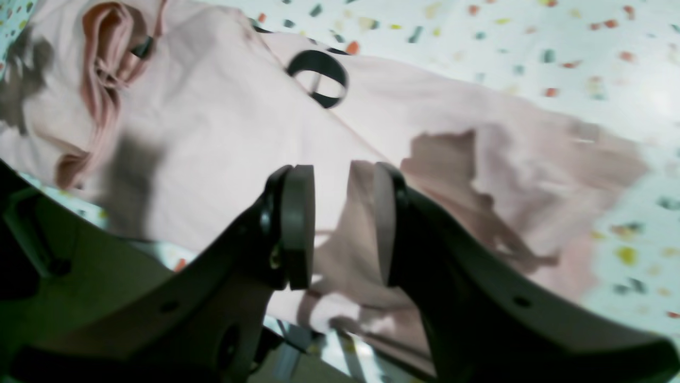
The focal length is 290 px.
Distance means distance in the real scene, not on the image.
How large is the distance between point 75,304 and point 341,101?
1395 millimetres

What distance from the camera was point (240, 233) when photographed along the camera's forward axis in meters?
0.079

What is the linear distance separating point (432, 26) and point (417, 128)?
3.37 inches

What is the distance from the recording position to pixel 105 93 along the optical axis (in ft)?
0.866

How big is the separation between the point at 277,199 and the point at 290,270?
0.077ft

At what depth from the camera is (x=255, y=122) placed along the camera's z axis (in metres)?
0.245

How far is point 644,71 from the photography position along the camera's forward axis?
21.2 centimetres

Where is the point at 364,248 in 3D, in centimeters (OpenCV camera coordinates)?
(1.8, 4.2, 22.0)

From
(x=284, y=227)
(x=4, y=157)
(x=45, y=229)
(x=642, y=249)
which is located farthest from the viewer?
(x=45, y=229)

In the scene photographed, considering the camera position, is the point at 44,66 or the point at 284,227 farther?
the point at 44,66

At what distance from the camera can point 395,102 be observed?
23.2 cm

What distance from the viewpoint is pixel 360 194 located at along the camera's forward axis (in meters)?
0.226

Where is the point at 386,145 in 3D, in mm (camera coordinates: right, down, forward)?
(36, -37, 231)

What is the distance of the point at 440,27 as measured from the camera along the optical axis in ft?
0.768

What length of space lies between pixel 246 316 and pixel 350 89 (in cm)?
20.2

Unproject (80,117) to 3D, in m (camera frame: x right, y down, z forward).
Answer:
(-0.240, -0.069, 0.265)

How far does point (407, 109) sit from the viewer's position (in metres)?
0.230

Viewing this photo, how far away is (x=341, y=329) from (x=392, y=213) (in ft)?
0.542

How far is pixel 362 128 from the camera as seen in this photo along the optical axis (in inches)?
9.23

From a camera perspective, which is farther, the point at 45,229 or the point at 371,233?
the point at 45,229

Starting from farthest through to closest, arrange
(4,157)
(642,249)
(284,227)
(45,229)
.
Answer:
(45,229) > (4,157) > (642,249) > (284,227)

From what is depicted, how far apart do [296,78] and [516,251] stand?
0.713 feet

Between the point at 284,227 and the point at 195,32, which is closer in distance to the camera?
the point at 284,227
